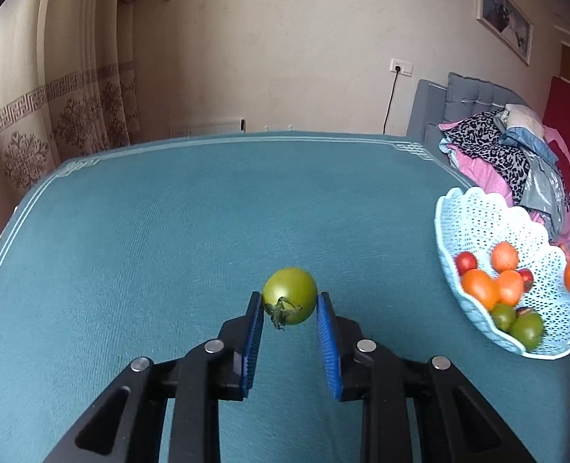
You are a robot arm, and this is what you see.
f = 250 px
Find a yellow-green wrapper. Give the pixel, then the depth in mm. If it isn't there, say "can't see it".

can't see it

Estimate depth: the green tomato at <290, 295>. Give it in mm. Number only. If it isn't there, say "can't see it".

111

